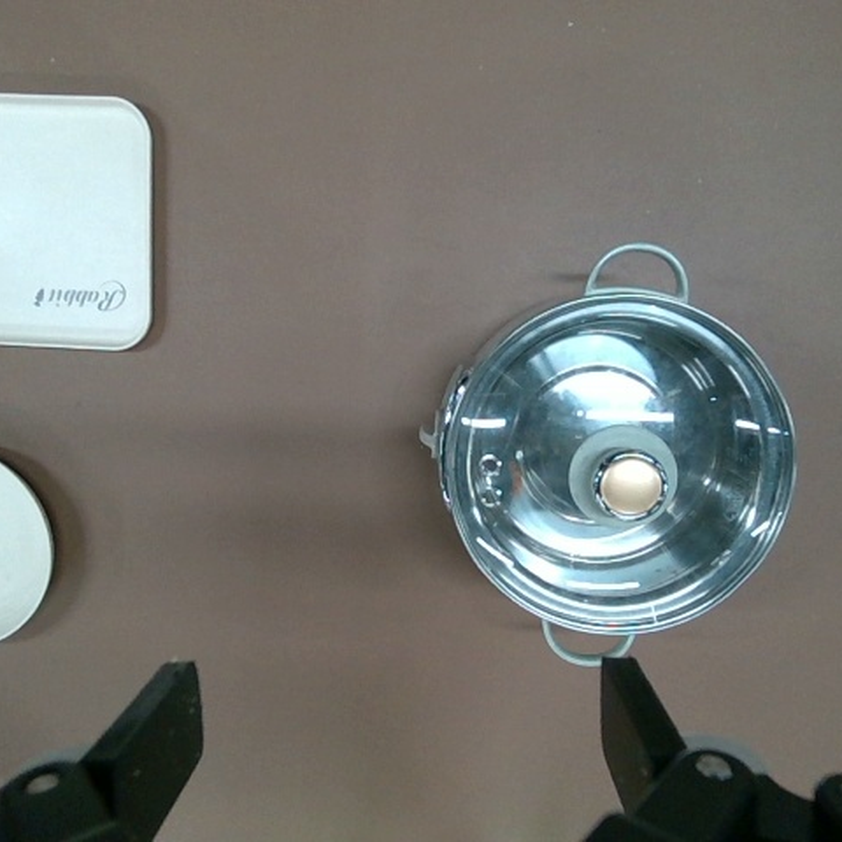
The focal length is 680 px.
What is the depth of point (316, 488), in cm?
62.8
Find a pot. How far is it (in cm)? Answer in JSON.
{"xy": [611, 442], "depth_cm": 43.7}
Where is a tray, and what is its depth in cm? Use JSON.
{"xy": [14, 193], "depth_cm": 61.0}
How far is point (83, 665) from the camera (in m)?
0.667
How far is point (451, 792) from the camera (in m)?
0.655
